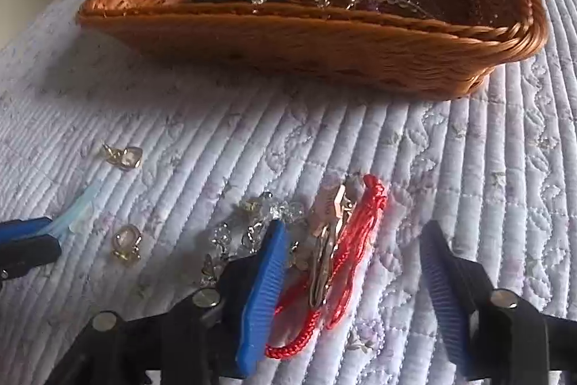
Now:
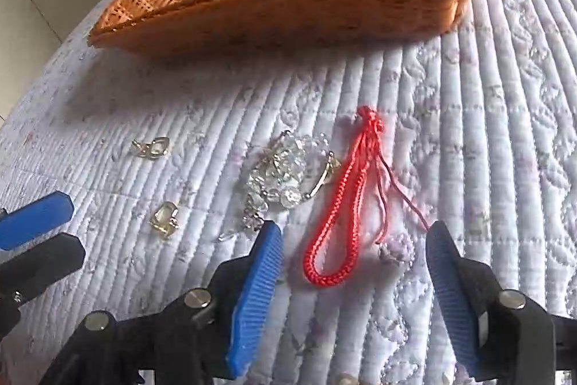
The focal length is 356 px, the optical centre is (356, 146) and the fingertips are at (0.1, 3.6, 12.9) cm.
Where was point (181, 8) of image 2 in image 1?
[181, 13]
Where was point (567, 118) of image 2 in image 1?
[563, 223]
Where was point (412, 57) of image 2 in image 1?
[417, 120]
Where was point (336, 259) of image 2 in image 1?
[303, 334]
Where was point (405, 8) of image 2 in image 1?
[424, 71]
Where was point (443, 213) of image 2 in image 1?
[419, 305]
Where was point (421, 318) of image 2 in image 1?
out of view
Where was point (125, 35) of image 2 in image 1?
[115, 24]
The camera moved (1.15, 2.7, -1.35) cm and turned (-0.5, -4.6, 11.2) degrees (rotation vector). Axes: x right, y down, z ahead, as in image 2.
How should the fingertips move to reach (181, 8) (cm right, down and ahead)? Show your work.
Match in image 1: (181, 13)
Lens distortion: too large to triangulate
Depth ≈ 17.0 cm
Right of the camera ≈ -9.8 cm
Down from the camera ≈ -7.7 cm
From the fingertips = (right, down, depth) - fingertips = (-9.8, -7.7, 17.0) - (0.1, 3.6, 12.9) = (-9.9, -11.3, 4.1) cm
Between the fingers? no
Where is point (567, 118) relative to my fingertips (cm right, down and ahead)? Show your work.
Match in image 1: (563, 223)
Lens distortion: too large to triangulate
Depth ≈ 14.8 cm
Right of the camera ≈ 10.1 cm
Down from the camera ≈ -1.3 cm
From the fingertips = (right, down, depth) - fingertips = (10.1, -1.3, 14.8) - (0.1, 3.6, 12.9) = (10.0, -4.9, 1.9) cm
Between the fingers? no
